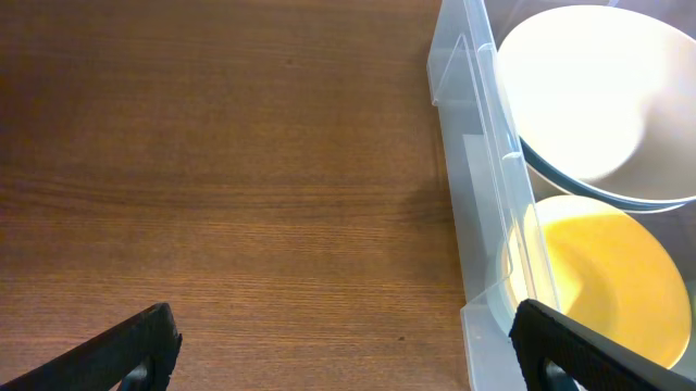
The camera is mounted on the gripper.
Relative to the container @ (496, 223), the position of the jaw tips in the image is lower.
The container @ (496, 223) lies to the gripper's right.
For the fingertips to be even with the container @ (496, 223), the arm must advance 113 mm.
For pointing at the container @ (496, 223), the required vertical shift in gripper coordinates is down.
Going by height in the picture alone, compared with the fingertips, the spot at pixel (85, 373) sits lower.
